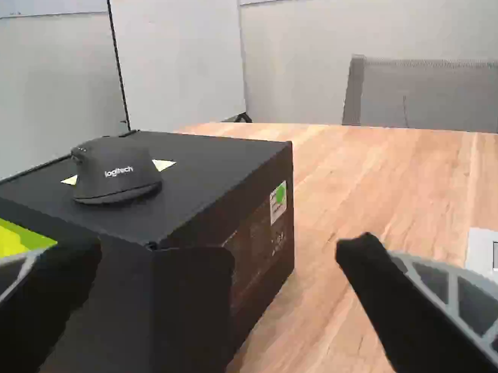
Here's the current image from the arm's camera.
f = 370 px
Prompt: In the real world, how wide is the black mouse?
Response: 6.0 centimeters

Prompt: How far away from the viewer does the black mouse sit?
Response: 26.5 centimeters

